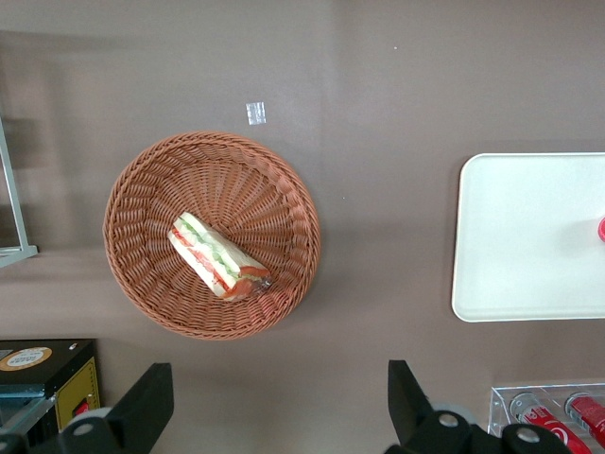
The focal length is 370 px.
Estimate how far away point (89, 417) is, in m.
0.105
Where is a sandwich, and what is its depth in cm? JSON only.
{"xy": [218, 260], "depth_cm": 45.6}
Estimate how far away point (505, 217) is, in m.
0.558
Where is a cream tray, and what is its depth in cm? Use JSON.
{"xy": [529, 236], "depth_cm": 56.6}
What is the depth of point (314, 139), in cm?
53.2
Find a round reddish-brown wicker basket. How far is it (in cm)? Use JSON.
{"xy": [142, 189], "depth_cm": 51.0}
